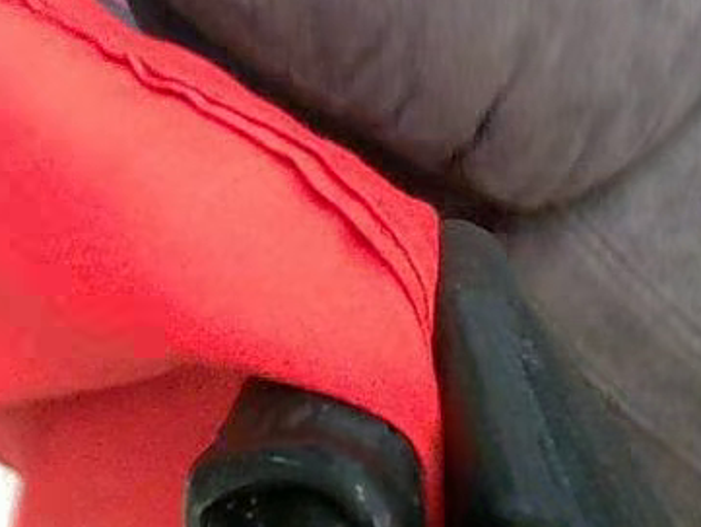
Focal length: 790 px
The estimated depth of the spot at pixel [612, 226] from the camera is 29.1 cm.
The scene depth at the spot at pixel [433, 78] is 22.3 cm.
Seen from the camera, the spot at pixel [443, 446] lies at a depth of 6.4 cm.
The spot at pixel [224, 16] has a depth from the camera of 24.3 cm.
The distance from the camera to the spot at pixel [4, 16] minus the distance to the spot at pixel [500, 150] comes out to -15.5 cm.
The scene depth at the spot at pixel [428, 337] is 6.7 cm.
